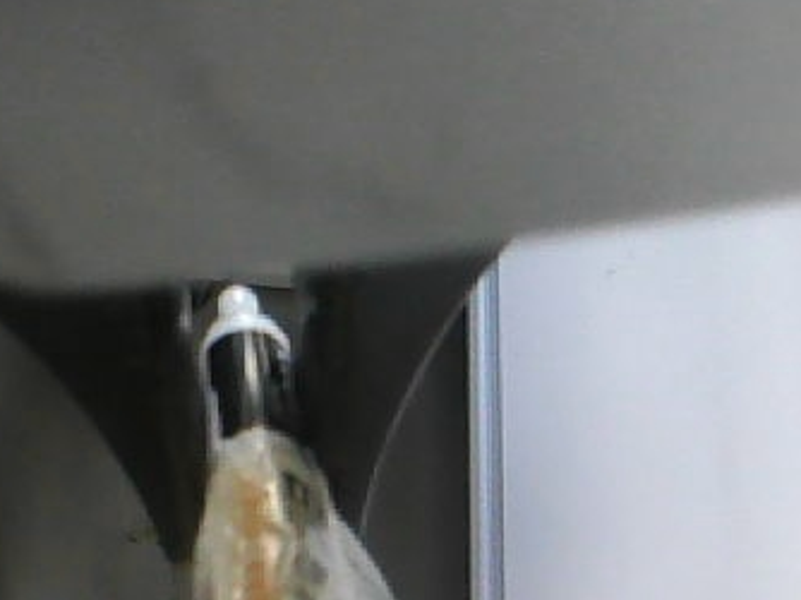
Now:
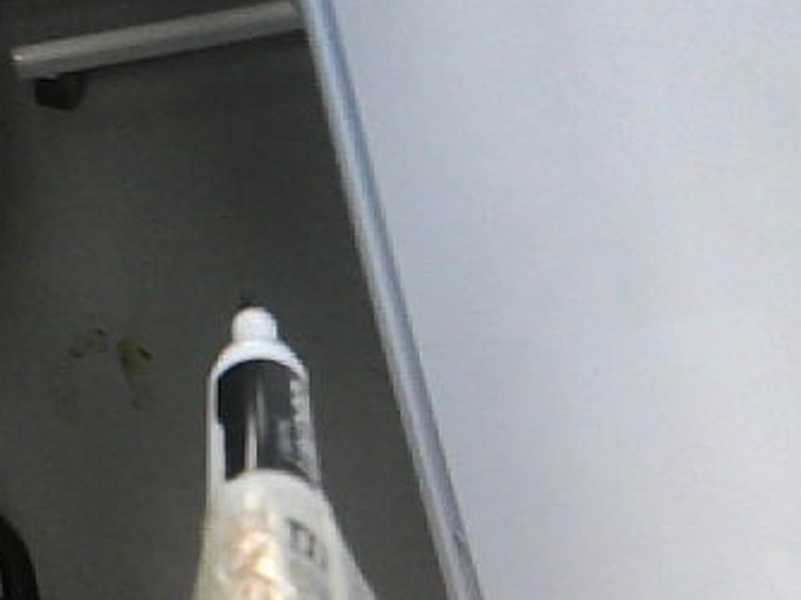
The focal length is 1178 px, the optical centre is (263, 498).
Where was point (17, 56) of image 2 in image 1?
hidden
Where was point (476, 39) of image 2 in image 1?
[645, 434]
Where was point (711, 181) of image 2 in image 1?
out of view
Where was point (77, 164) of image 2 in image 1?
hidden
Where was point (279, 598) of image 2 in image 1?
moved
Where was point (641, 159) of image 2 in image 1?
out of view
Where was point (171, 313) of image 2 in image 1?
hidden
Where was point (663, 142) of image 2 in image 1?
out of view
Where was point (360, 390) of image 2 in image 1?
out of view
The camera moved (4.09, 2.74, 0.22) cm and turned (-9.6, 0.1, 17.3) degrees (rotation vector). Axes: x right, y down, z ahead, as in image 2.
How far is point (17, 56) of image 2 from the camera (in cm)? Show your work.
Same point in image 1: hidden, so can't triangulate
Depth by eye ~ 109.3 cm
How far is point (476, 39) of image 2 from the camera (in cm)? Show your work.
Same point in image 1: (645, 434)
Lens distortion: small
Without the rotation = (645, 434) rotated by (9.6, -0.1, -17.3) degrees = (587, 120)
Shift in x = 587 - 476 = 111 px
Pixels from centre = 587 - 263 = 324 px
Depth = (focal length * move right - pixels from centre * move ahead) / shift = (1178 * 4.09 - 324 * 0.22) / 111 = (4818.02 - 71.28) / 111 = 4746.74 / 111 = 42.8 cm
